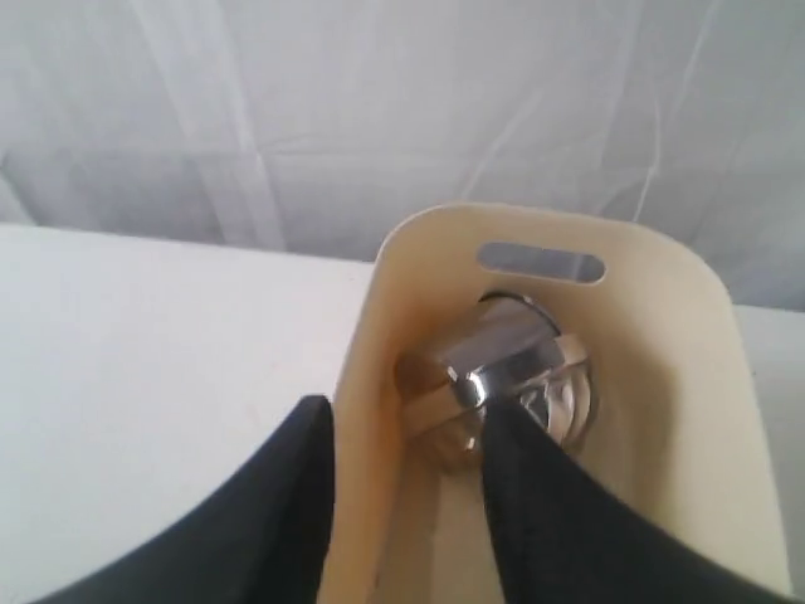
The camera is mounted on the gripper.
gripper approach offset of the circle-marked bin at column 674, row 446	18 cm
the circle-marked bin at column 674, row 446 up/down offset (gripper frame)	13 cm down
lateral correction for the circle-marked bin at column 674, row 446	right
